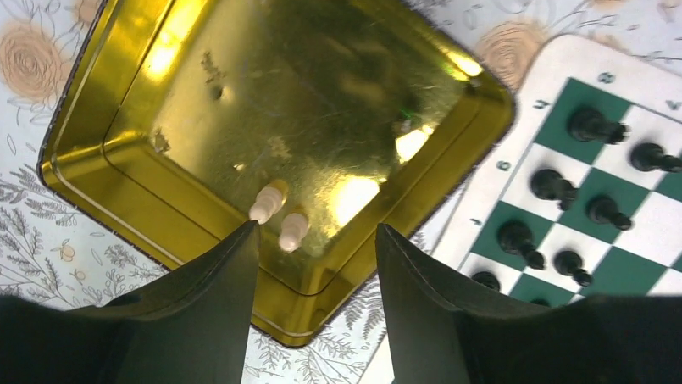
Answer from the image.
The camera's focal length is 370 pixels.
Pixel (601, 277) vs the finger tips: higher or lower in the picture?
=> lower
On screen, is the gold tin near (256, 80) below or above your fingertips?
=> above
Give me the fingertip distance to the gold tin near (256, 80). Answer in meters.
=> approximately 0.103 meters
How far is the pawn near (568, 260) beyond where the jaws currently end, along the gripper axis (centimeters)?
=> approximately 2.2 centimeters
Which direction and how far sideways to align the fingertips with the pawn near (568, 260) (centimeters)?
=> 14.7 centimeters to the right
